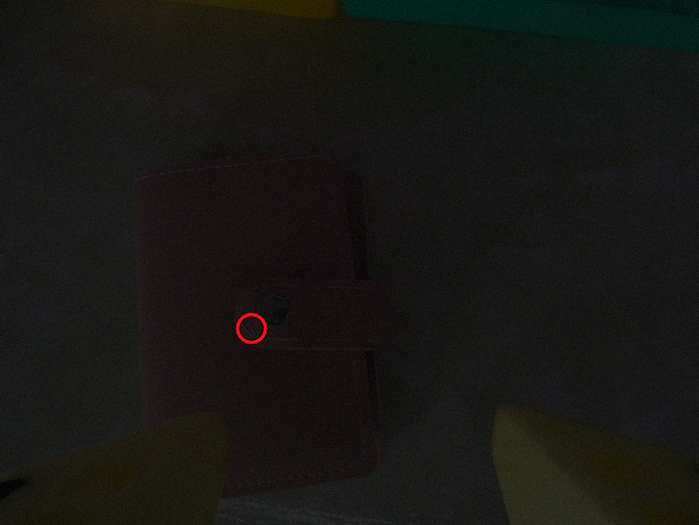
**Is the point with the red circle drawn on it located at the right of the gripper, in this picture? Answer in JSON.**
{"answer": false}

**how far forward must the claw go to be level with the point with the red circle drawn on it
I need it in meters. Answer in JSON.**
{"answer_m": 0.038}

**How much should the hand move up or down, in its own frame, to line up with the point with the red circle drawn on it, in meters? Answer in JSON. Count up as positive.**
{"up_m": 0.001}

